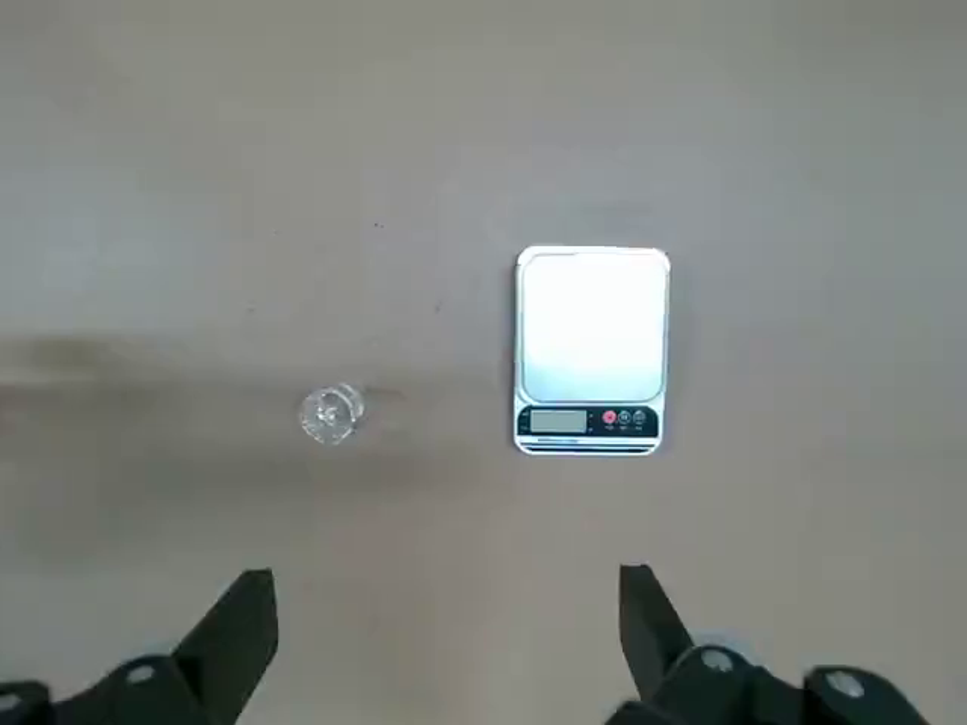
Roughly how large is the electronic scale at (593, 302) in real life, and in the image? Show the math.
True size ≈ 20.0 cm
Opposite edges: (590, 453), (592, 247)
Size in pixels = √((592 - 590)² + (453 - 247)²) = 206 px
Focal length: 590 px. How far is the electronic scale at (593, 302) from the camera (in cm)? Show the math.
Depth = focal length · true size / size in pixels = 590 · 20.0 / 206 = 57.3 cm
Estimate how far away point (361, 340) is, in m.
0.58
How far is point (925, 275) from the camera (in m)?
0.58
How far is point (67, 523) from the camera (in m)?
0.60
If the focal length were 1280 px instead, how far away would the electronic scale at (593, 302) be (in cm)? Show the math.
Depth = focal length · true size / size in pixels = 1280 · 20.0 / 206 = 124.3 cm
